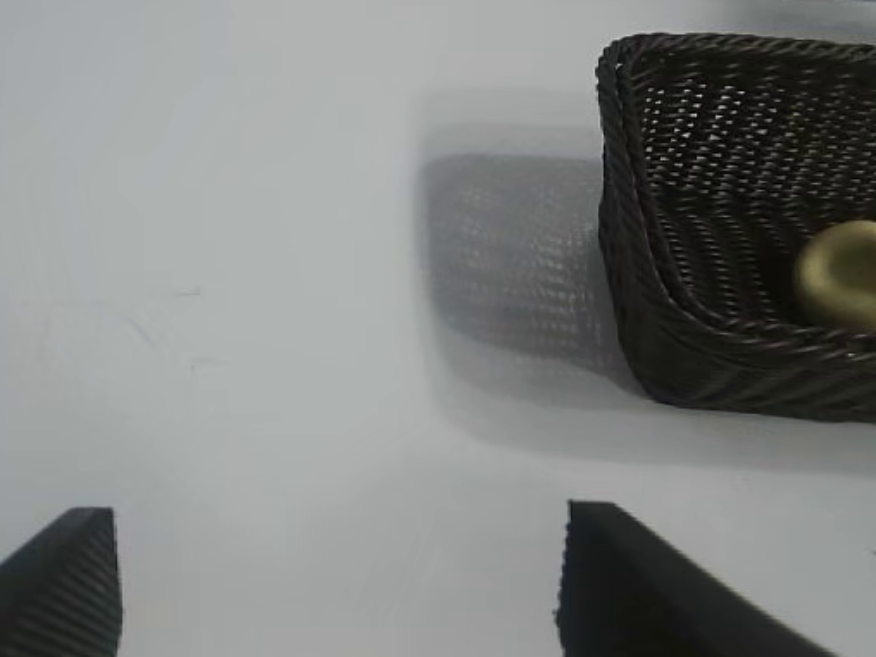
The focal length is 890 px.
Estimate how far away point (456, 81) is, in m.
0.58
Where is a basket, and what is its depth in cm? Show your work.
Location: (749, 142)
Opposite edges: (743, 37), (743, 411)
Span in the image = 411 − 37 = 374 px
Actual span ≈ 19.3 cm
Distance from the camera = focal length × actual span ÷ span in the image = 890 × 19.3 ÷ 374 = 45.9 cm
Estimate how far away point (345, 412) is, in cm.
42.0
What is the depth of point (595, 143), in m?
0.56
